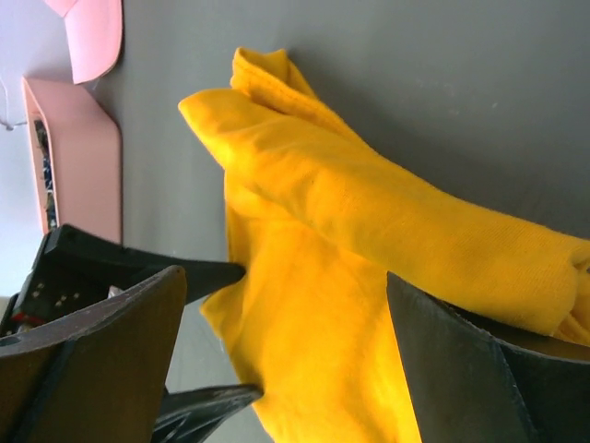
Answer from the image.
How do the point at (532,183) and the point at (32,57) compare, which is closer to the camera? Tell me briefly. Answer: Looks like the point at (532,183).
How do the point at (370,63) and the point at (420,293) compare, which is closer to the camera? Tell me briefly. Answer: Looks like the point at (420,293).
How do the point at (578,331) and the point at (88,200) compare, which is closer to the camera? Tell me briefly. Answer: Looks like the point at (578,331).
